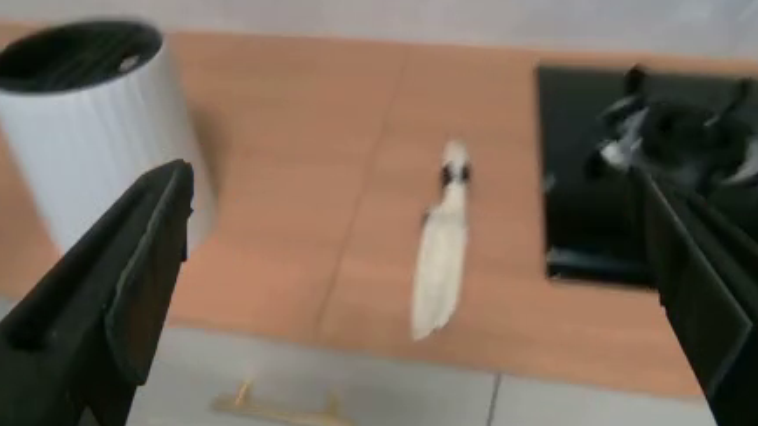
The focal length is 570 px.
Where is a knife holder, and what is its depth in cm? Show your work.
Pixel: (93, 126)
Edges: (20, 170), (187, 114)
Size in the image = sqrt((187 - 20)**2 + (170 - 114)**2) = 176 px
True size ~ 13.8 cm
Distance = focal length * true size / size in the image = 570 * 13.8 / 176 = 44.7 cm
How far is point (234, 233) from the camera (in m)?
0.586
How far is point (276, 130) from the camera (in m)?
0.729
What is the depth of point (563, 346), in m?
0.473
